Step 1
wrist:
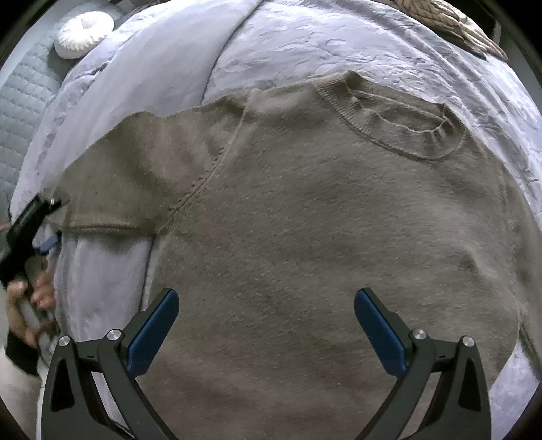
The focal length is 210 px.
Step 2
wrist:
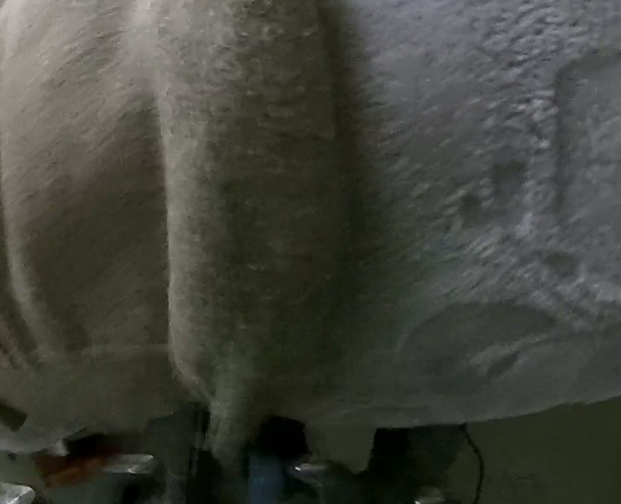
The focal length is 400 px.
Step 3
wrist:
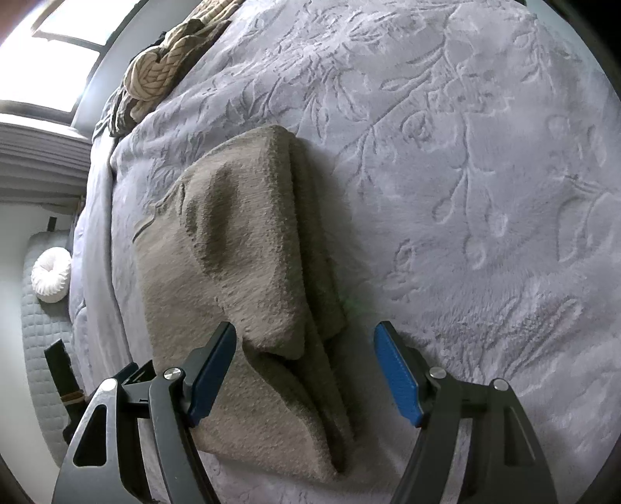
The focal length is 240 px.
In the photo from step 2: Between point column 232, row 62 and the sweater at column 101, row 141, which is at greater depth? The sweater at column 101, row 141
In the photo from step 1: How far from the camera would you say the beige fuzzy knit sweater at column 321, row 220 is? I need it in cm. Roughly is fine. 16cm
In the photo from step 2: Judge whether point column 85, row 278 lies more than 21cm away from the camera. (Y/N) N
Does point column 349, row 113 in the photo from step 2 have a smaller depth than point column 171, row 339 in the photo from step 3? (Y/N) Y
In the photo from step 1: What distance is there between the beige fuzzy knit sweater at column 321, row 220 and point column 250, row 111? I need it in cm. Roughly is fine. 13cm
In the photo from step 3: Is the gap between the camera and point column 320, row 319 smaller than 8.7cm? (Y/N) N
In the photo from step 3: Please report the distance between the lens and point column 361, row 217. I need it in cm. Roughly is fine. 13cm
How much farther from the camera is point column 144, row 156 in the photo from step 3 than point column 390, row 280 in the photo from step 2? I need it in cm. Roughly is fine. 23cm
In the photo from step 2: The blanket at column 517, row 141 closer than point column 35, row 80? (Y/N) Y
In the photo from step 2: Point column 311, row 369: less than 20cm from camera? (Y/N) Y
